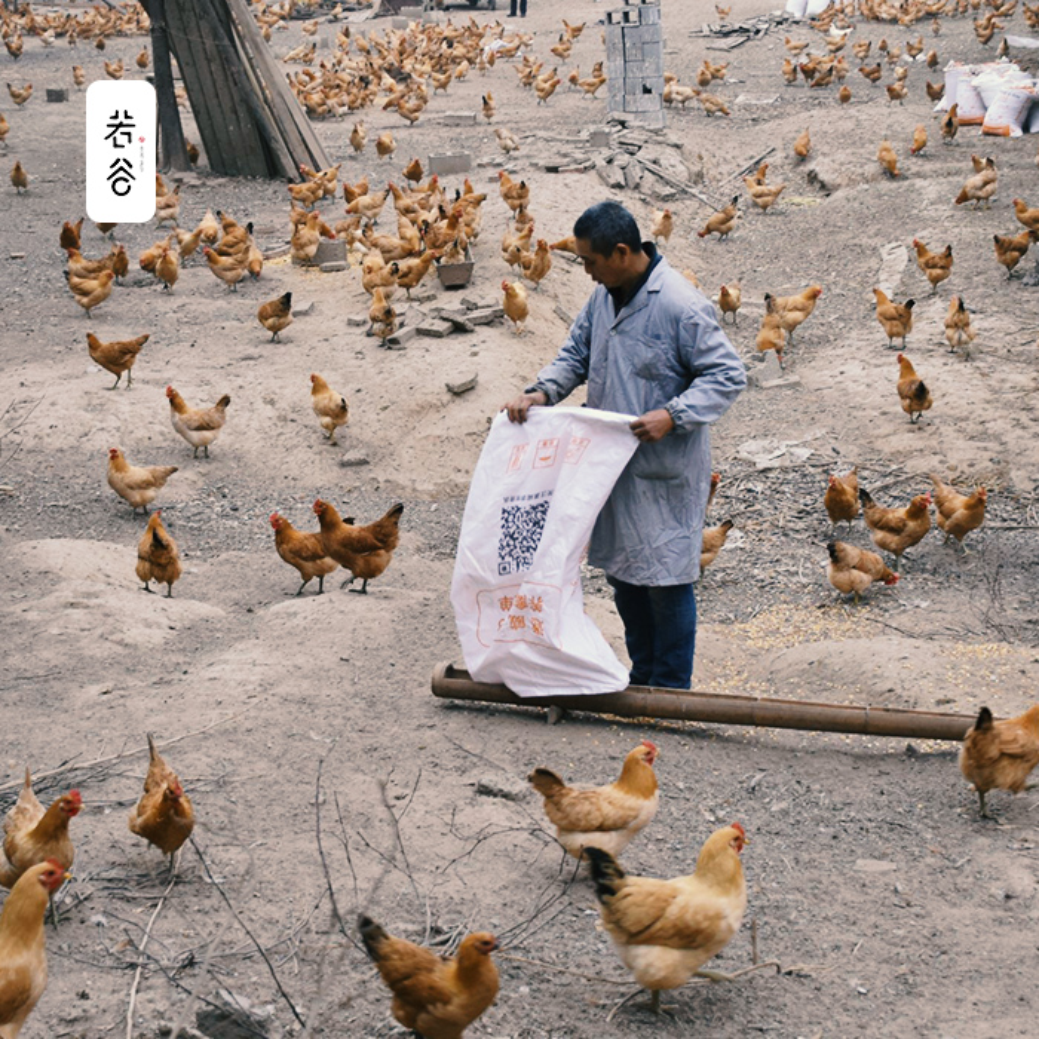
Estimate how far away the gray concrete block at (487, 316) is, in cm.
1246.9
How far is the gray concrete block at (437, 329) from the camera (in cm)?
1232.8
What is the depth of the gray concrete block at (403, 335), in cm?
1218.8
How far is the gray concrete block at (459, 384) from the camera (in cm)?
1108.6
